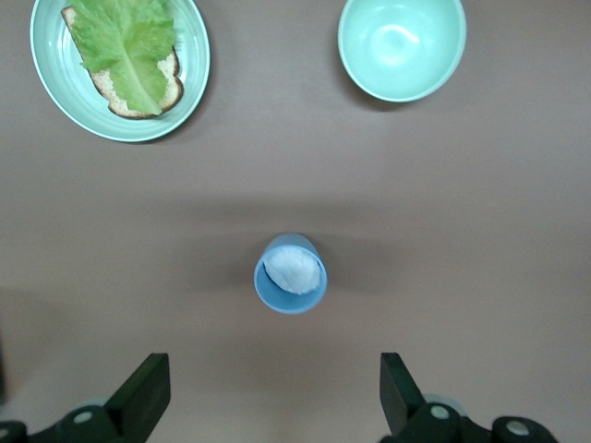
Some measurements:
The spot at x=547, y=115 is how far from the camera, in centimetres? Around 45.1 cm.
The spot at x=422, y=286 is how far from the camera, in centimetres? Around 50.4 cm.
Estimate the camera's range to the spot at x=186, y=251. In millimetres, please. Around 484 mm.
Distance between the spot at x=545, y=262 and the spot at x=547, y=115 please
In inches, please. Around 7.9 in.
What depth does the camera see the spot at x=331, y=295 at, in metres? Around 0.504 m.
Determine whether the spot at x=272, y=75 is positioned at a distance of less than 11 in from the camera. No.
